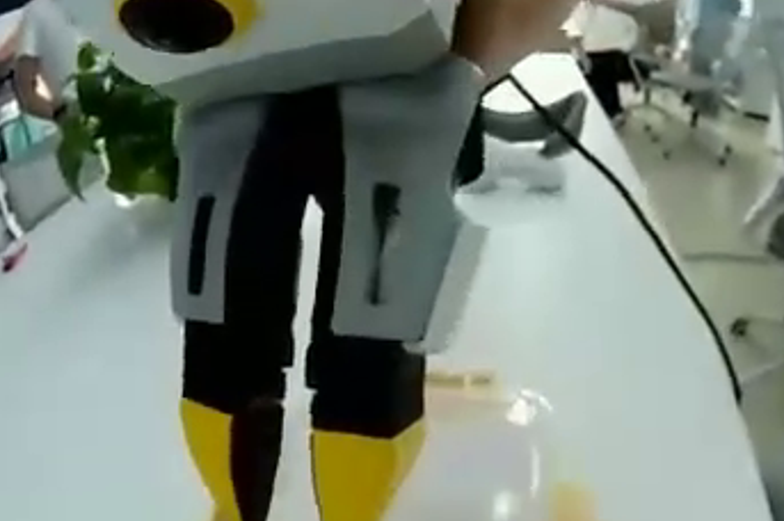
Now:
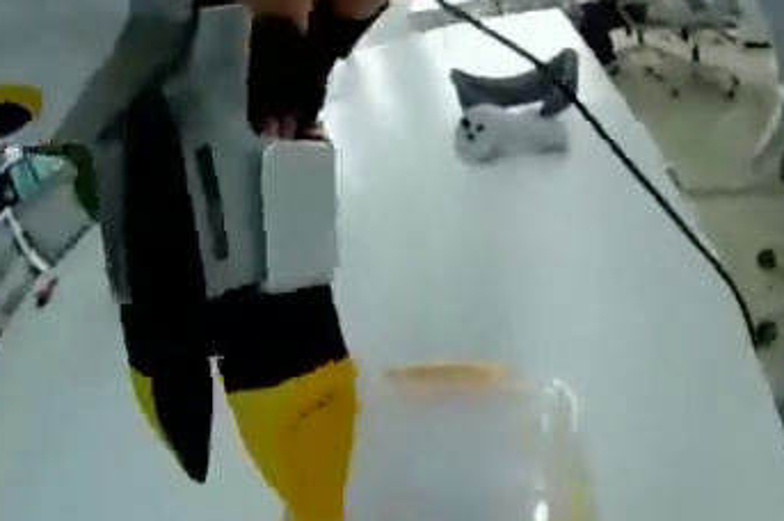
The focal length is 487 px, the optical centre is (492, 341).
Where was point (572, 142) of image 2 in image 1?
[569, 185]
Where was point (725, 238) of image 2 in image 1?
[709, 298]
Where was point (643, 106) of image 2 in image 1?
[639, 162]
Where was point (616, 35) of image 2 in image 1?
[624, 88]
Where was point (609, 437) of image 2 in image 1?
[582, 487]
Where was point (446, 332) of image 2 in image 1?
hidden
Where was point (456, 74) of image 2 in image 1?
hidden
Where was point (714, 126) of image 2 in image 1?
[703, 191]
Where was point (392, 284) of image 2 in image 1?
hidden
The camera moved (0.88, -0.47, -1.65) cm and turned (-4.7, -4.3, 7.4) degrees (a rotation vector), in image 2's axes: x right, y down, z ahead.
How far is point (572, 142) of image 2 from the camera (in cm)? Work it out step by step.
Match in image 1: (569, 185)
Lens distortion: too large to triangulate
Depth by eye ≈ 52.0 cm
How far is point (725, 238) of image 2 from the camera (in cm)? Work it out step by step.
Match in image 1: (709, 298)
Lens distortion: too large to triangulate
Depth by eye ≈ 152.6 cm
